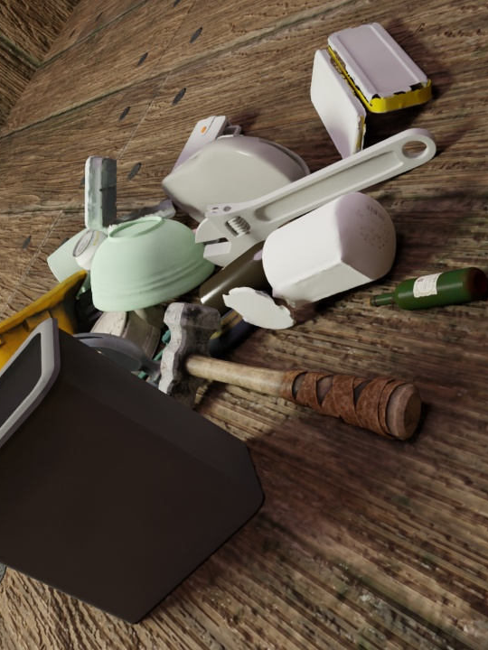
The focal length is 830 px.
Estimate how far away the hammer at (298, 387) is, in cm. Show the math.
Edges: (161, 359), (420, 399)
Real size across the view: about 22.7 cm
Size in the image = sqrt((420 - 161)^2 + (399 - 359)^2) = 262 px
Depth = focal length * real size / size in the image = 830 * 22.7 / 262 = 71.9 cm
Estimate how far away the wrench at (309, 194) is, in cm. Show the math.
Edges: (204, 246), (429, 131)
Real size across the view: about 25.0 cm
Size in the image = sqrt((429 - 204)^2 + (246 - 131)^2) = 253 px
Depth = focal length * real size / size in the image = 830 * 25.0 / 253 = 82.0 cm
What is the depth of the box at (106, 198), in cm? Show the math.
Edges: (84, 209), (175, 209)
Real size across the view: about 12.2 cm
Size in the image = 175 - 84 = 91 px
Depth = focal length * real size / size in the image = 830 * 12.2 / 91 = 111.3 cm
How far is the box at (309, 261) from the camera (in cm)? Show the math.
Edges: (228, 306), (391, 218)
Real size across the view: about 16.7 cm
Size in the image = sqrt((391 - 228)^2 + (306 - 218)^2) = 185 px
Depth = focal length * real size / size in the image = 830 * 16.7 / 185 = 74.9 cm
